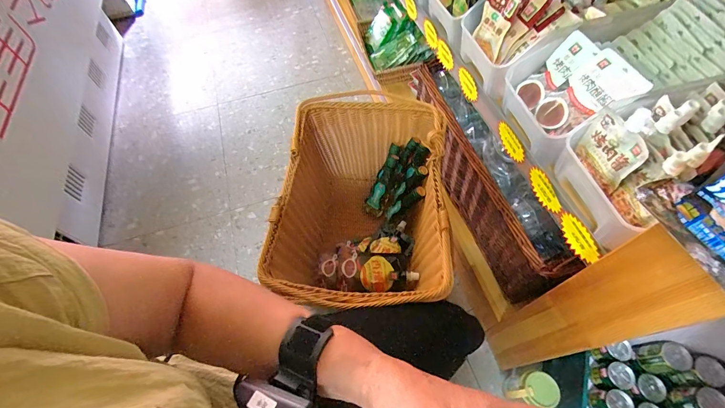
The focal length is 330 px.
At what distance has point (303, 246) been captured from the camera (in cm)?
75.4

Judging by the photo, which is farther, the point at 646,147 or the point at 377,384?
the point at 646,147

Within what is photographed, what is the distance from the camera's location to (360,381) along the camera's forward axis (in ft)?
0.78

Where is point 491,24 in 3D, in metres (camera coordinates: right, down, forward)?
(0.254, -0.355, 0.644)

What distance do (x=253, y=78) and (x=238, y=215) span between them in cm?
72.7

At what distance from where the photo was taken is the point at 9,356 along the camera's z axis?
0.492 feet

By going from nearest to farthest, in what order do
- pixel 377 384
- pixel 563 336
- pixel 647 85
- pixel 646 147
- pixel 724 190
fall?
pixel 377 384 → pixel 724 190 → pixel 646 147 → pixel 647 85 → pixel 563 336

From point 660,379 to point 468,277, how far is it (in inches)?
17.80

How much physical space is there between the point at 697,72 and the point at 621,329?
0.41 m

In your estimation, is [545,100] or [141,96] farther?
[141,96]

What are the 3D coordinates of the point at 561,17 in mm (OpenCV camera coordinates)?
(364, -342, 598)

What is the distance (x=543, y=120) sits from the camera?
57.4cm

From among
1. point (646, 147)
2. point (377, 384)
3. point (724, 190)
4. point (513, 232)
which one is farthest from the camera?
point (513, 232)

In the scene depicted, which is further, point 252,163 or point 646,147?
point 252,163

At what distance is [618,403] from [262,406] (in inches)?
28.59

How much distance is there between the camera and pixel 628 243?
0.39 meters

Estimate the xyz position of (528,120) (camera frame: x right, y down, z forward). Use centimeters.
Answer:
(30.0, -15.2, 59.2)

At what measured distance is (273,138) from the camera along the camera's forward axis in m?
1.38

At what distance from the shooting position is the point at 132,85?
1697mm

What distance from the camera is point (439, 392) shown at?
220mm

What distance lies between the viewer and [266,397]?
0.797 ft

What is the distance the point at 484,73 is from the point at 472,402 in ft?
2.01

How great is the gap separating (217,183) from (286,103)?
1.524 feet
